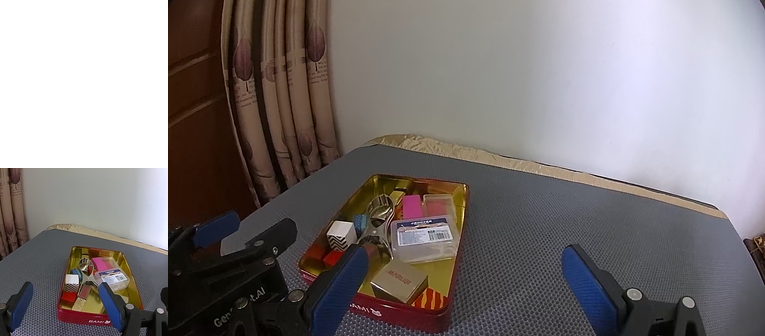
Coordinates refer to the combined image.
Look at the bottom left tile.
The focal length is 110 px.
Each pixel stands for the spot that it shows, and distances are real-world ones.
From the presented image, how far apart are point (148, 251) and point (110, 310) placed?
0.52 metres

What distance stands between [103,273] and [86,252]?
0.10m

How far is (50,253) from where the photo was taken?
41.4cm

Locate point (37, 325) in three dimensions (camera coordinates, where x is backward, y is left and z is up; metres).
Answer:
(-0.184, 0.089, -0.152)

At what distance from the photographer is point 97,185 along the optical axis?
51.3cm

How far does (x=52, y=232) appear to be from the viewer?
573 mm

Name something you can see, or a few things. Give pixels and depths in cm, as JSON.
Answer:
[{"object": "red tin", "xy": [100, 317], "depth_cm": 17.9}, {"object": "pink block", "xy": [99, 264], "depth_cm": 31.8}, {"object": "chevron-patterned cube", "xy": [71, 284], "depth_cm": 22.8}]

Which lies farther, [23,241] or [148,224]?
[23,241]

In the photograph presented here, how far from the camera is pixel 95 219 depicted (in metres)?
0.61

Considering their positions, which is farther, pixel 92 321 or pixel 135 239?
pixel 135 239

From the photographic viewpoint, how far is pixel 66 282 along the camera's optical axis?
0.745 feet

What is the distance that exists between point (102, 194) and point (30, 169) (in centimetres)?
49.3

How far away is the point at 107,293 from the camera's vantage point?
0.09 meters

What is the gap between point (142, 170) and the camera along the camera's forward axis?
40.2 centimetres

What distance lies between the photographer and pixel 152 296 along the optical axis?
28.6 centimetres

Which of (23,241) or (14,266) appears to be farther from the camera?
(23,241)

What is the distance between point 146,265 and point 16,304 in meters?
0.45

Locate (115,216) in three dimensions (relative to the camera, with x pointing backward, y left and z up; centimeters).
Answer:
(-57.1, -17.2, 18.7)
